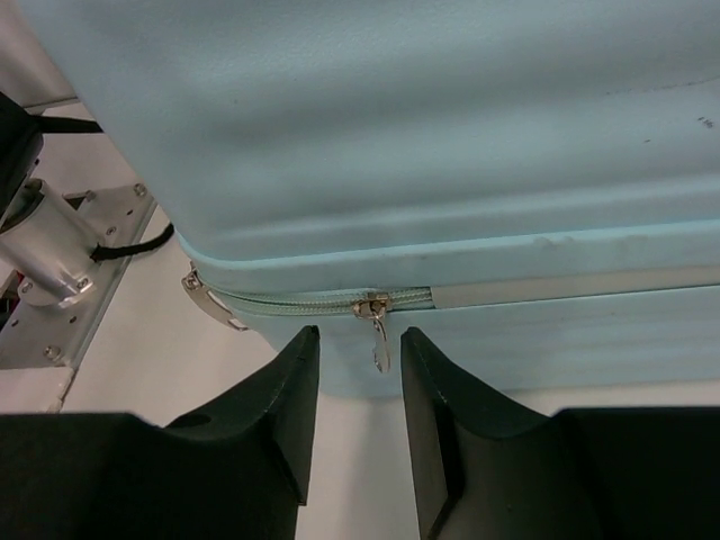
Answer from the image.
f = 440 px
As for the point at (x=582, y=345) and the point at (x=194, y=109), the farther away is the point at (x=582, y=345).
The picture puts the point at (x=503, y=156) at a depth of 0.110 meters.
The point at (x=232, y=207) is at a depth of 0.130 meters.
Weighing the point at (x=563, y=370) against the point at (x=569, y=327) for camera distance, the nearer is the point at (x=569, y=327).
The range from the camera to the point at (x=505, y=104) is 0.100 meters.
